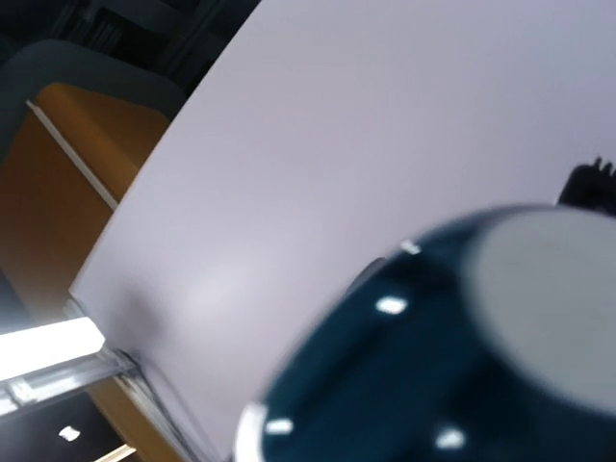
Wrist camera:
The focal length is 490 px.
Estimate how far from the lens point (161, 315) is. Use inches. approx. 33.9 inches
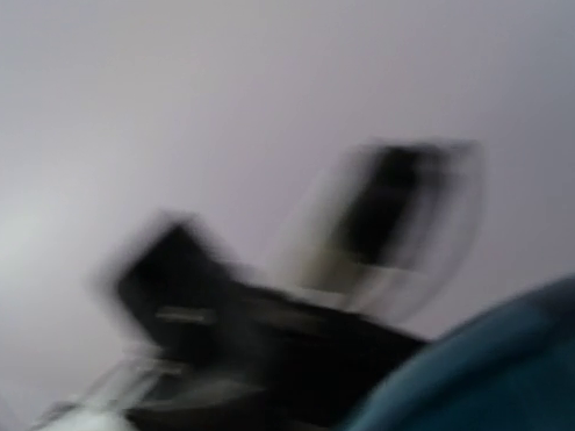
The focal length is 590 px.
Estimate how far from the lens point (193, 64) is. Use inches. approx. 26.5 inches
